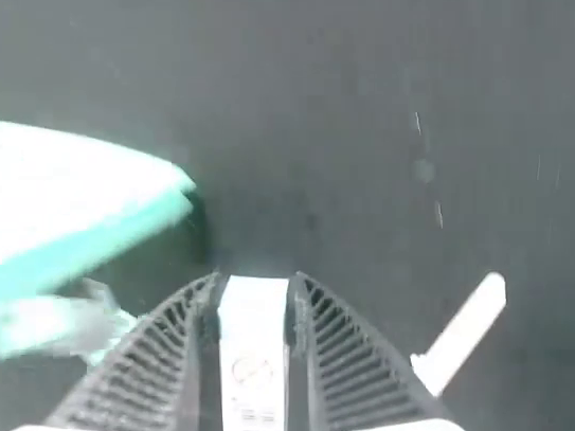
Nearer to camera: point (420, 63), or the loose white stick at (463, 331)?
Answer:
The loose white stick at (463, 331) is nearer the lens.
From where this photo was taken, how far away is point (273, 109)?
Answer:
Maybe 31.2 cm.
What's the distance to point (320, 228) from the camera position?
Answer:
Somewhere near 29.0 cm.
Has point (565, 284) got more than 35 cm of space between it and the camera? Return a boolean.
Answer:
false
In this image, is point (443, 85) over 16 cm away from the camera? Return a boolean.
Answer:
true
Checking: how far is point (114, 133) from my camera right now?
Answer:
Its depth is about 31.0 cm.
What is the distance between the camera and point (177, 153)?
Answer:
That's 30.5 cm.
